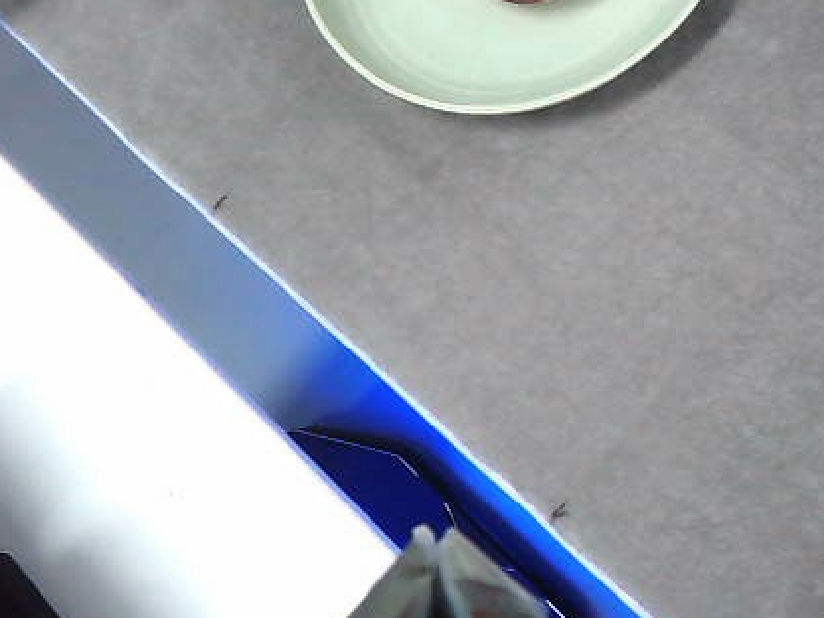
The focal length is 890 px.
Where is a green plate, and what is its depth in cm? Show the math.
Pixel: (483, 36)
Edge pixels: (313, 15), (684, 15)
Span in pixels = 684 - 313 = 371 px
True span ~ 17.4 cm
Depth = focal length * true span / span in pixels = 890 * 17.4 / 371 = 41.7 cm
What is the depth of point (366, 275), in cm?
41.2
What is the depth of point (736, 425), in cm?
36.3
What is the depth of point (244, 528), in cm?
39.3
